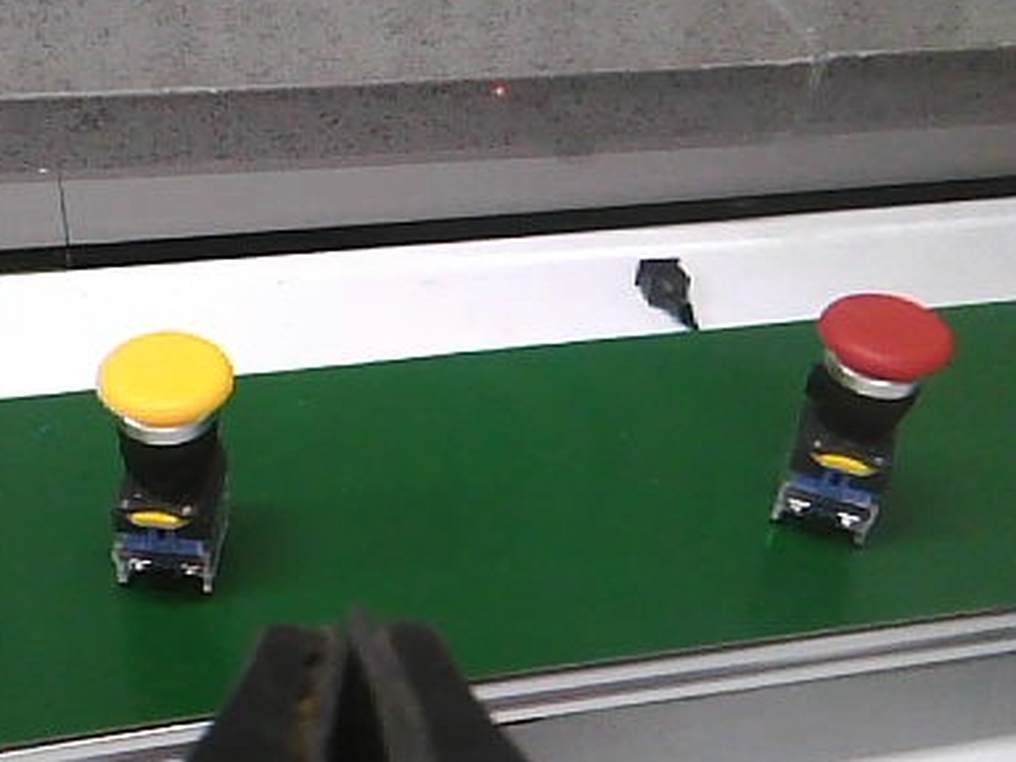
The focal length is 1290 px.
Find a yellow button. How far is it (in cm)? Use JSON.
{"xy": [162, 379], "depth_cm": 35.3}
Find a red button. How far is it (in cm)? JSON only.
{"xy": [885, 337], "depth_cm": 37.7}
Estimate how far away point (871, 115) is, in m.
0.660
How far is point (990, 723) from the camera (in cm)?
45.5
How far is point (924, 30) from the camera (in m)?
0.660
